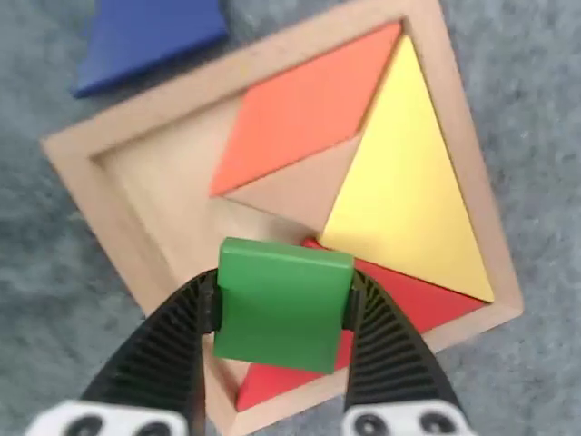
The distance of the spot at pixel [134, 415] from the tray at [228, 88] is about 9.4 cm.
The Euclidean distance from the spot at pixel [201, 85] to the spot at pixel [41, 277] measures 8.7 cm.
The distance from the camera to the spot at pixel [134, 415] is 7.4 cm.
In camera coordinates, the tray at [228, 88] has a depth of 12.9 cm.
The image puts the spot at pixel [126, 74] at a depth of 12.8 cm.
Measured from the camera, the spot at pixel [41, 277] is 14.3 cm away.
